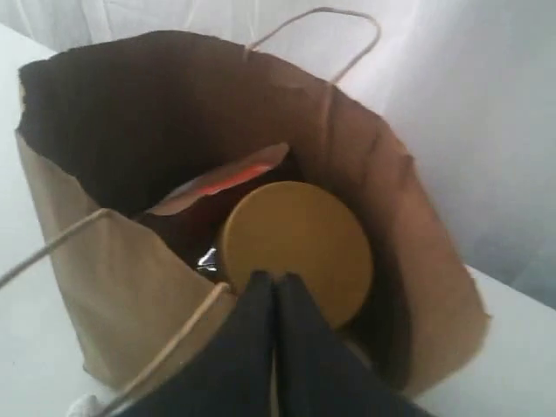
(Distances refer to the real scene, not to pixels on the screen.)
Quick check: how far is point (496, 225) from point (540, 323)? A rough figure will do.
around 140 millimetres
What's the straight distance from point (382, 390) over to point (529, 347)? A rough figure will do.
around 461 millimetres
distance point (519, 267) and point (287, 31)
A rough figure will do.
around 445 millimetres
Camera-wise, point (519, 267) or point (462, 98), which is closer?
point (462, 98)
